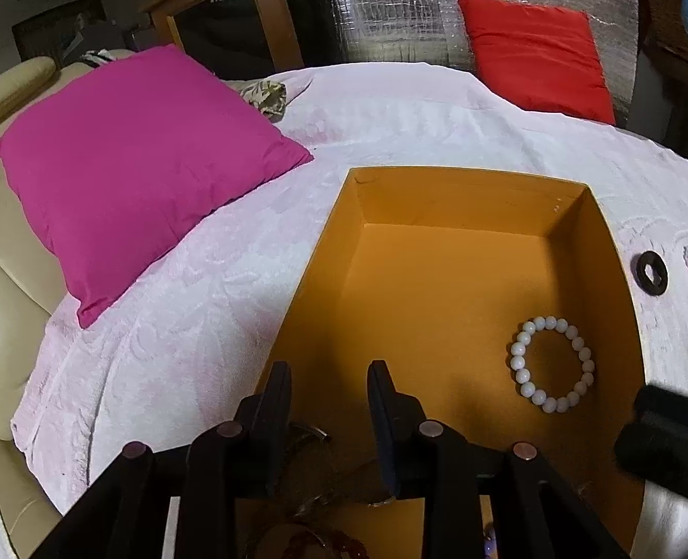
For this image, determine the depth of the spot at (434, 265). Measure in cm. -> 24
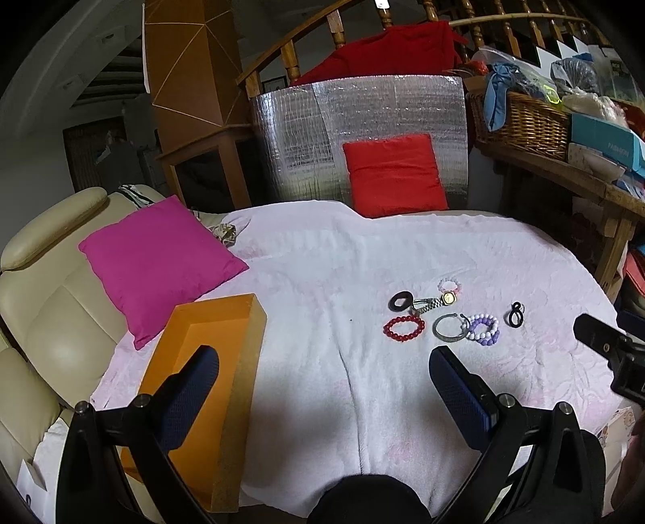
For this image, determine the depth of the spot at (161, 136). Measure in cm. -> 86
